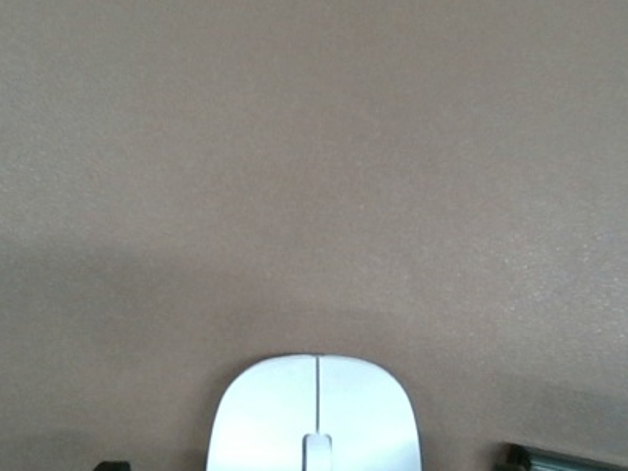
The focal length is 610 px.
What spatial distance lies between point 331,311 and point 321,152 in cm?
4.5

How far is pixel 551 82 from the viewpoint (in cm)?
18.0

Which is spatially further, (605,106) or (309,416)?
(605,106)

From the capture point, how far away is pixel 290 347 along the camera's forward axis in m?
0.171

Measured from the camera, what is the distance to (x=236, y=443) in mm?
149

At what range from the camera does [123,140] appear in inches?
6.86

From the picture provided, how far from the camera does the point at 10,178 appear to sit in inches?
6.78

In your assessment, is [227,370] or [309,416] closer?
[309,416]

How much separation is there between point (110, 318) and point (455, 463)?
10.5 centimetres

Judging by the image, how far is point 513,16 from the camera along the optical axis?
0.182m

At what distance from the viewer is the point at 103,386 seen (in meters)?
0.168

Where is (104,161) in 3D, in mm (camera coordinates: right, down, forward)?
(-58, -20, 173)

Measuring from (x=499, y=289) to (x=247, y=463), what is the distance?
3.36 inches

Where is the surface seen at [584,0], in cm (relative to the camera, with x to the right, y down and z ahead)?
(8.2, -7.1, 18.3)

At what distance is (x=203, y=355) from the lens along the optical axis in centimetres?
17.0

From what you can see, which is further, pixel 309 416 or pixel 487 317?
pixel 487 317

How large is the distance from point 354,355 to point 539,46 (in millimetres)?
106

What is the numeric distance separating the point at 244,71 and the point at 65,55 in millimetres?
49

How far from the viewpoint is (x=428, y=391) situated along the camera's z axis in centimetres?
17.1

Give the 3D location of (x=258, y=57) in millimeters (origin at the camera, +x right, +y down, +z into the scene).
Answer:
(-15, -50, 178)

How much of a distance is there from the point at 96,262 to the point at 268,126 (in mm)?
61
